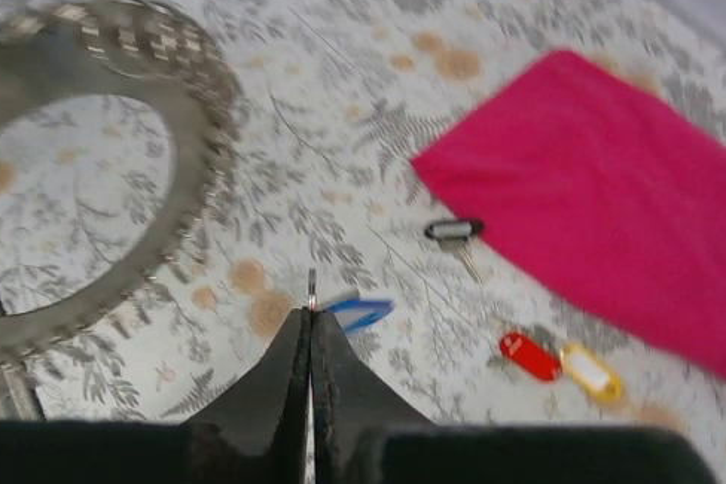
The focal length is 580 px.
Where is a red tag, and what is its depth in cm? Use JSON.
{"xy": [521, 349], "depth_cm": 42.8}
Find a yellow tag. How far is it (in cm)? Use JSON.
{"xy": [583, 367], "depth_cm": 42.1}
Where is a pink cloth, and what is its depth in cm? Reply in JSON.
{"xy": [643, 219], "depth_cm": 46.1}
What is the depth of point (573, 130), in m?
0.511
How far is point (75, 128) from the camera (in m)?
0.545
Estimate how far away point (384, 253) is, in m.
0.476
